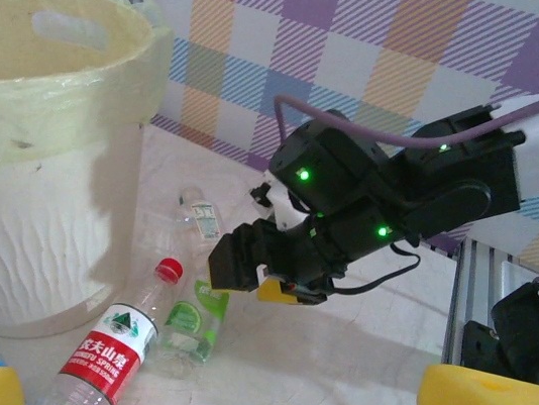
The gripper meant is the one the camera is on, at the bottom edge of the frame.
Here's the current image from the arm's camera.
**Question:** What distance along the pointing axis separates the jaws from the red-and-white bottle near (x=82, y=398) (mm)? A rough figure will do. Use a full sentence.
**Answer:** For the fingertips to be even with the red-and-white bottle near (x=82, y=398), the arm must advance 186 millimeters.

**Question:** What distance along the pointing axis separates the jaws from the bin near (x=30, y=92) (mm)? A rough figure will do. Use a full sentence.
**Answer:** For the fingertips to be even with the bin, the arm must advance 192 millimeters.

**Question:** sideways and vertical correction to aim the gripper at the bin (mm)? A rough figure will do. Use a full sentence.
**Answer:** In the wrist camera view, aligning the jaws with the bin takes a move of 116 millimeters to the left and 46 millimeters up.

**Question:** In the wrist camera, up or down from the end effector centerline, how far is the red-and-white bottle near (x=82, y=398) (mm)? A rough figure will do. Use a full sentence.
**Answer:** Viewed through the wrist-mounted camera, the red-and-white bottle near (x=82, y=398) is displaced vertically from the gripper's boresight by 211 millimeters down.

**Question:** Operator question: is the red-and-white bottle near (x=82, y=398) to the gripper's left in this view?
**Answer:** yes

